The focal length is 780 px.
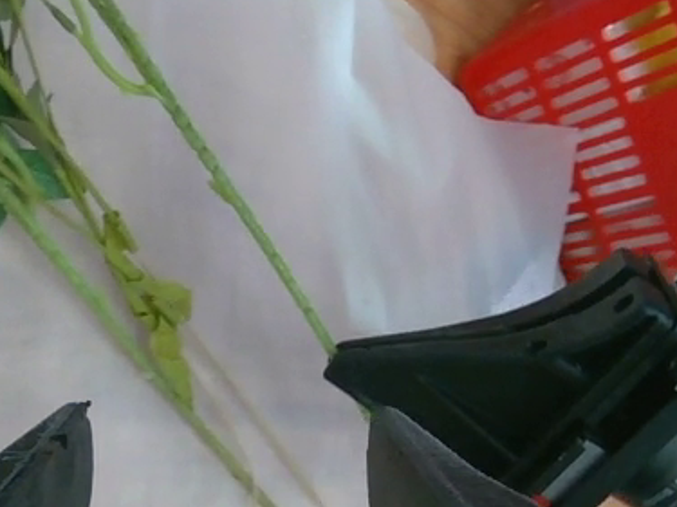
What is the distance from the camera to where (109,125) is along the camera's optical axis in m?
0.367

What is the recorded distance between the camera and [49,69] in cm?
34.9

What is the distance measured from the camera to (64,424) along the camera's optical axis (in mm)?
122

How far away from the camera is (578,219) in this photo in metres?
0.622

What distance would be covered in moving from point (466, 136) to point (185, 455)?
0.324 metres

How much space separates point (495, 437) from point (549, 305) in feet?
0.178

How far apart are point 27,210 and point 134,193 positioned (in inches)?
2.55

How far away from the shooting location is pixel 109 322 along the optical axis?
34.2 cm

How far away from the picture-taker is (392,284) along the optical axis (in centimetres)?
49.2

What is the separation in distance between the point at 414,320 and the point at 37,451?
0.401 meters

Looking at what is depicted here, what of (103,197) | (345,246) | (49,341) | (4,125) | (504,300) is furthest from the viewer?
(504,300)

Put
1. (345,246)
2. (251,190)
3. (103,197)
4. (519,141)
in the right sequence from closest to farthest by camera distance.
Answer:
(103,197), (251,190), (345,246), (519,141)

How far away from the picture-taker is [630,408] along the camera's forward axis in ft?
0.914

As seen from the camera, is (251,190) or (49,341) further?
(251,190)

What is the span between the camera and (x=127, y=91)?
13.84 inches

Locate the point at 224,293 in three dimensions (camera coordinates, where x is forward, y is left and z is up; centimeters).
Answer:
(40.2, 6.0, -2.1)

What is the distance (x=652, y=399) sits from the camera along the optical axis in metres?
0.274

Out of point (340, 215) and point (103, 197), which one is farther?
point (340, 215)

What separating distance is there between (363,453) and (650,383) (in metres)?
0.219

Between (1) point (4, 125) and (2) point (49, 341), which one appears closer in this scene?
(1) point (4, 125)

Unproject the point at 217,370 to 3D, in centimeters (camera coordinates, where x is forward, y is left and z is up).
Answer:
(38.7, 6.2, -5.9)

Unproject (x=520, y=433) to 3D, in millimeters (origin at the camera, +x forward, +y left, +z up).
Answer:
(302, -68, -69)

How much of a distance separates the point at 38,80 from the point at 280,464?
0.226 m
